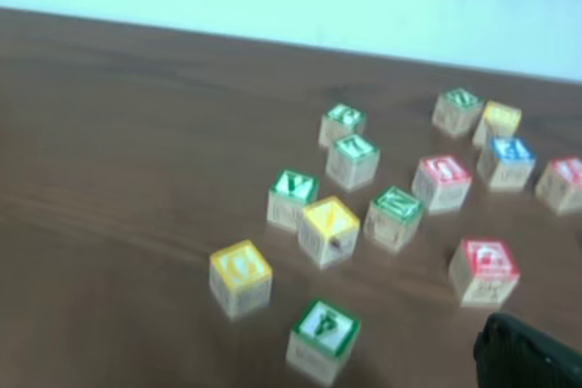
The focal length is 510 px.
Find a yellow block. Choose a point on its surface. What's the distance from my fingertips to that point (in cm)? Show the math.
Where the fingertips would meet: at (224, 343), depth: about 9.5 cm
Yellow block: at (242, 266), depth: about 31.3 cm
Ahead = object depth - fingertip depth = 31.3 - 9.5 = 21.8 cm
Right of the fingertips: about 0.9 cm
Down from the fingertips: about 2.9 cm
Straight-line distance = sqrt(ahead^2 + right^2 + down^2) = sqrt(21.8^2 + 0.9^2 + 2.9^2) = 22.0 cm
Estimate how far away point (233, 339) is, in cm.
30.9
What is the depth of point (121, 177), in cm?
42.0
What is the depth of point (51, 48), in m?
0.590
